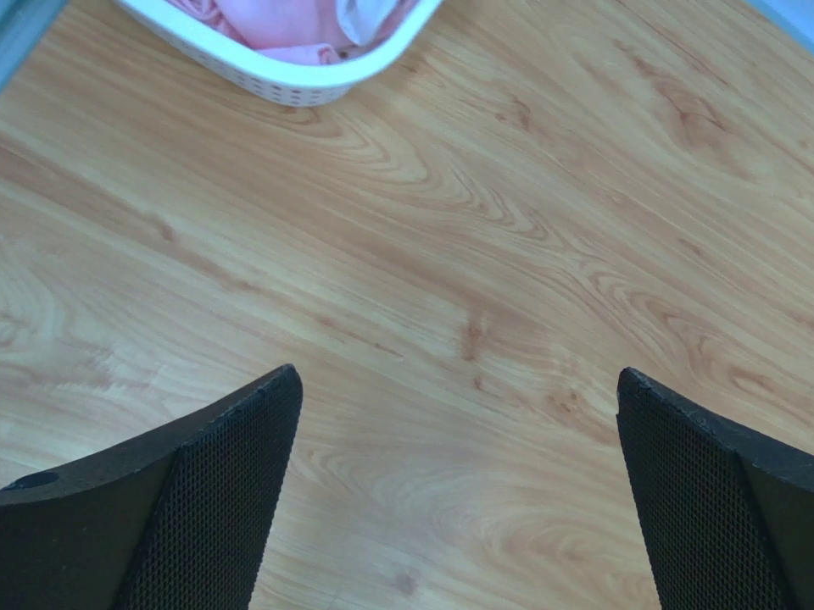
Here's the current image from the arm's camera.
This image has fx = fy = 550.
Input: For alignment with the basket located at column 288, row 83, what lateral step should the arm take? No need to be exact. Tell me briefly.
Output: I'd say 90 mm to the left.
Input: How far is the basket in front of your fingers, counting only the direction they point? No need to be exact. Tell me briefly.
Output: 191 mm or so.
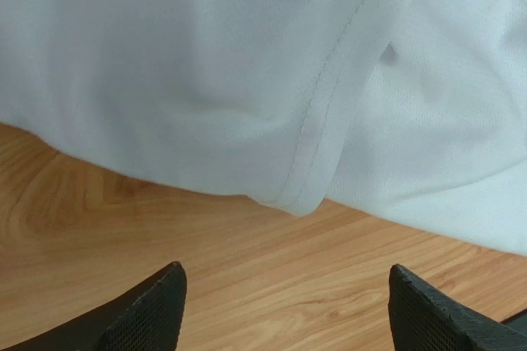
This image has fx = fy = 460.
Input: For alignment with the white cloth located at column 459, row 120, what lateral step should the arm take? No need to be exact. Tell me briefly.
Output: I'd say 66 mm to the right.
Input: How far is the white cloth located at column 459, row 120 in front of your fingers, counting only the direction they point? No need to be exact. Tell me briefly.
Output: 59 mm or so.
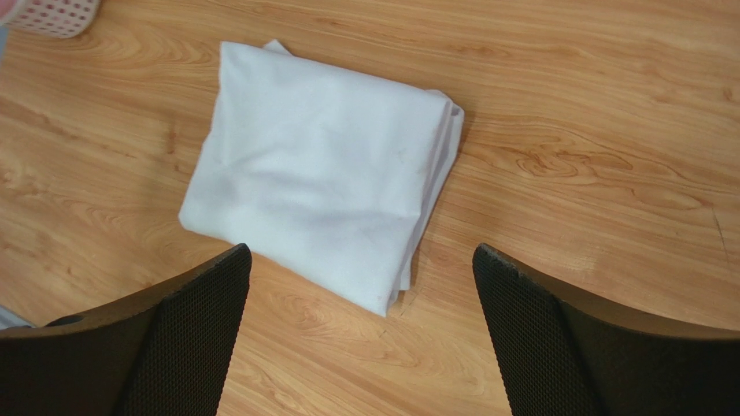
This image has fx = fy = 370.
Input: For alignment with the white cloth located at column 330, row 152, what lateral step should the arm take? No need to be exact. Tell me briefly.
Output: I'd say 30 mm to the left.
Input: How far is the white cloth in front of your fingers, counting only the direction they point? No need to be exact. Tell me briefly.
Output: 159 mm or so.
